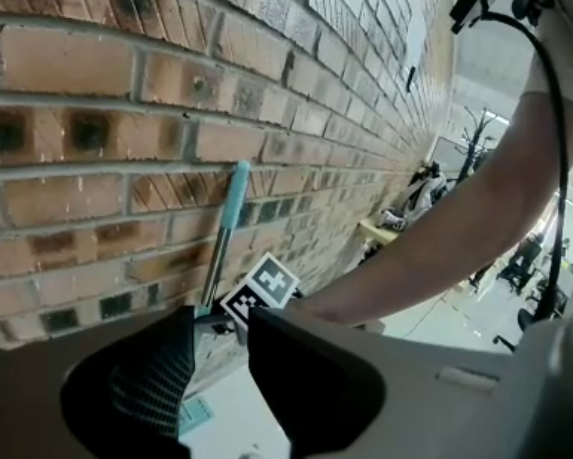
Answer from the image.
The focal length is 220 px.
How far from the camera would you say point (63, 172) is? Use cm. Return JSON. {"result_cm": 12.6}
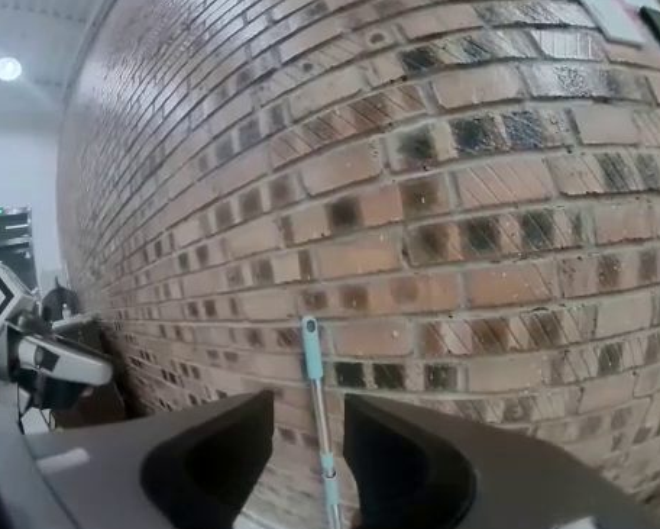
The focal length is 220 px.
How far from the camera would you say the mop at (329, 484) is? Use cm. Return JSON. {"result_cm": 36.9}
